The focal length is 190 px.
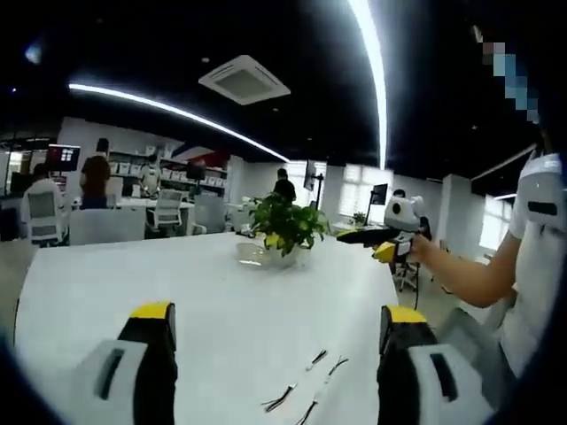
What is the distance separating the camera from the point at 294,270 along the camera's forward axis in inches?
32.55

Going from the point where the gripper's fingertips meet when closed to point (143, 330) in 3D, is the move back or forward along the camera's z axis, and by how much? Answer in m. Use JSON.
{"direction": "back", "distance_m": 0.064}

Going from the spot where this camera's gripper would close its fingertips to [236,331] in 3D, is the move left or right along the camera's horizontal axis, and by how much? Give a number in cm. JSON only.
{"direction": "left", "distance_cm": 10.0}

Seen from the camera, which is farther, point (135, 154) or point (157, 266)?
point (135, 154)

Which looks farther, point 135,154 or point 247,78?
point 135,154

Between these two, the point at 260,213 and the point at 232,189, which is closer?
the point at 260,213

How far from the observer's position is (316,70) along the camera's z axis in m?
1.80

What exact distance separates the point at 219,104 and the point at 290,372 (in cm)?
384.6

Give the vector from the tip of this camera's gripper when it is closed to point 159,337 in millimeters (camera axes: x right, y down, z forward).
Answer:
(-55, 5, -64)

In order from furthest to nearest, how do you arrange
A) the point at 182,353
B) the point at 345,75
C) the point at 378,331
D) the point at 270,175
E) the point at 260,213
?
the point at 270,175 > the point at 345,75 > the point at 260,213 > the point at 378,331 > the point at 182,353

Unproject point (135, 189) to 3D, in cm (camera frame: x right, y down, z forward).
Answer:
(-360.5, -73.7, 356.1)

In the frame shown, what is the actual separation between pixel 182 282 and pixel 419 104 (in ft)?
10.93

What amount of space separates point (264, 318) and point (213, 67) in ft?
9.33

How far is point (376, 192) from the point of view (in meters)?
2.92

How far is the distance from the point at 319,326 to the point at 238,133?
15.083 ft

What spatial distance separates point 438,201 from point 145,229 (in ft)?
21.64

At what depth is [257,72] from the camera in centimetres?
171.2

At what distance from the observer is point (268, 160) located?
555.1 cm

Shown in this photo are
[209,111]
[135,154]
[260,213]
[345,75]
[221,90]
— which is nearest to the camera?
[260,213]

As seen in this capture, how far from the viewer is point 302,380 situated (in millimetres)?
244

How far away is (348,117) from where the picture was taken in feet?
9.44

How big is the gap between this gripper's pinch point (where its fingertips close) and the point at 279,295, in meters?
0.50

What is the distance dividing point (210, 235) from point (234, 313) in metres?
0.84

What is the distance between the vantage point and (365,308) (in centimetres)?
53.1

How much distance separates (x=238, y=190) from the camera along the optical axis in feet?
19.07

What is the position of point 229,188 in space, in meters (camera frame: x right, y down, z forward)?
(-1.631, -0.992, 5.695)

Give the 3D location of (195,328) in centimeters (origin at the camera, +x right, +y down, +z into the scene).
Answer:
(-19.3, 24.4, 33.5)
